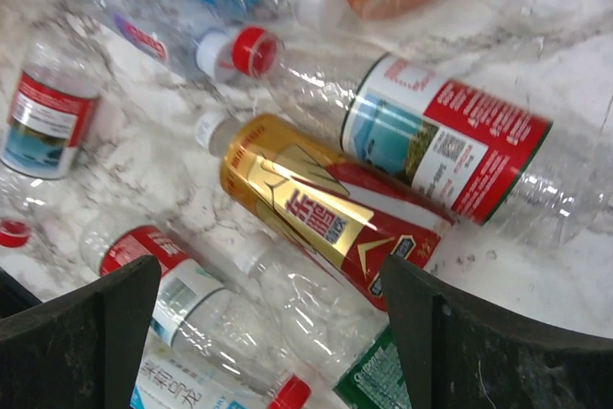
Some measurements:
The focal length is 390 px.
### What would you say the width of the red cap at (255,49) is, in centimetres? Format: JSON
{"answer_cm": 2.9}

